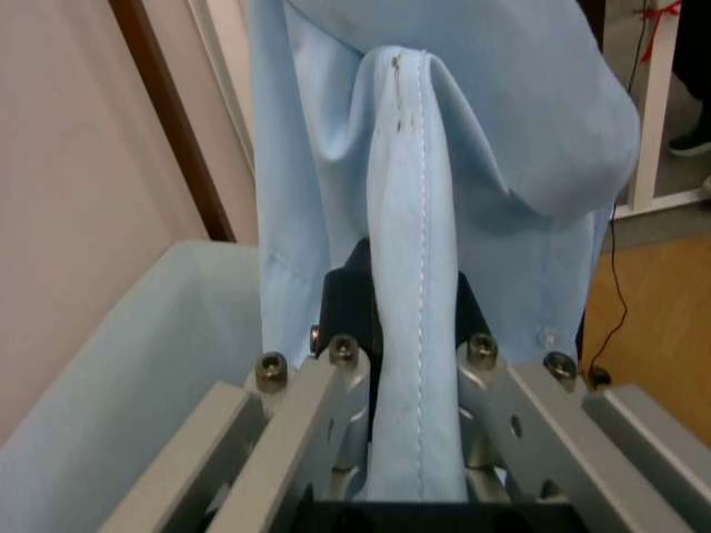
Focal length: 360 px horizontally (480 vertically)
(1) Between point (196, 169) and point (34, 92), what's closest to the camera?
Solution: point (34, 92)
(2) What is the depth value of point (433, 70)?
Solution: 0.138 m
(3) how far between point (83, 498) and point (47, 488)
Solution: 0.038 m
